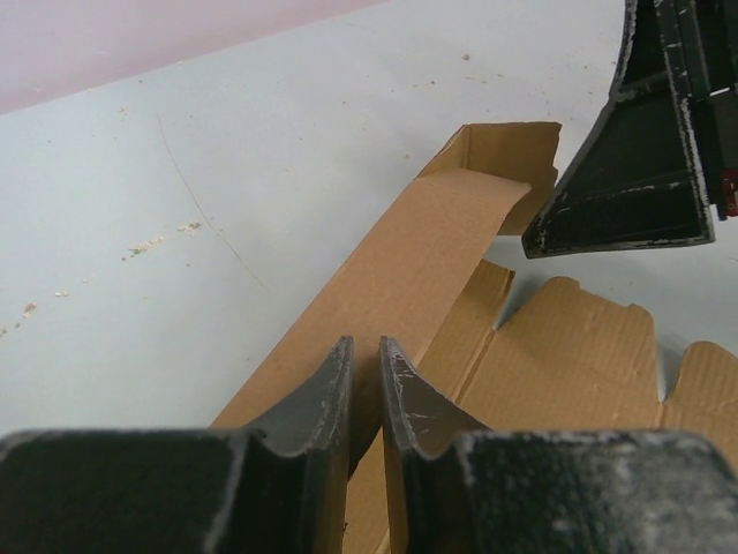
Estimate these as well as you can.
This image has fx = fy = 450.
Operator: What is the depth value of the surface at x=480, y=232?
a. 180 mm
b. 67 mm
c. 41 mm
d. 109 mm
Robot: a
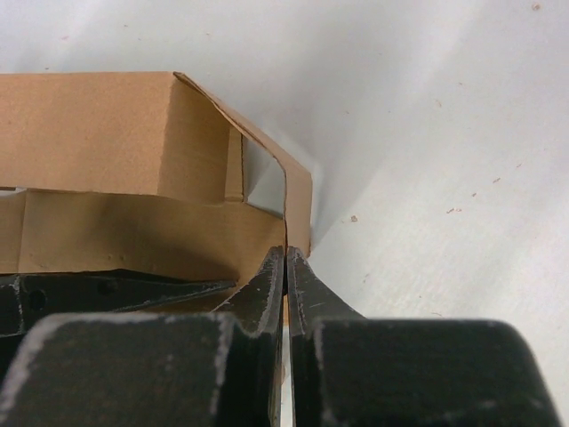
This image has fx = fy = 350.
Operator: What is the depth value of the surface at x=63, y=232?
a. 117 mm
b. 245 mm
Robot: b
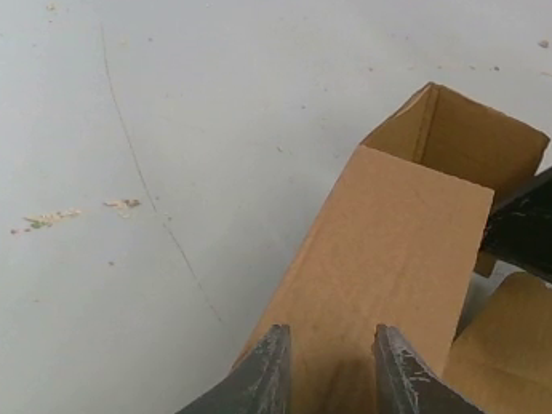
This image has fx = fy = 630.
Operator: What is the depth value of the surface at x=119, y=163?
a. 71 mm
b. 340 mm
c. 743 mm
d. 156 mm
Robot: b
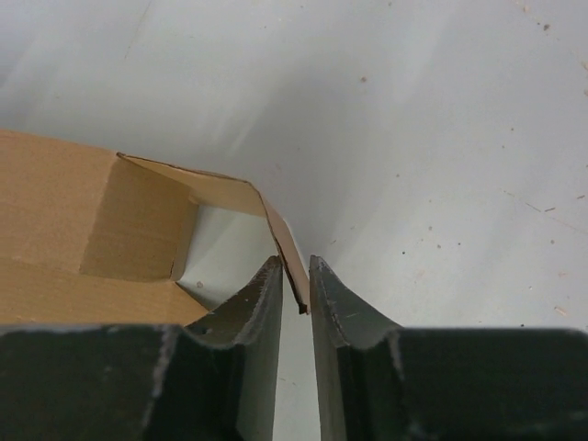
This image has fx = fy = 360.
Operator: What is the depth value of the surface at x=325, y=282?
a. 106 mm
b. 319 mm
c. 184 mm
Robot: a
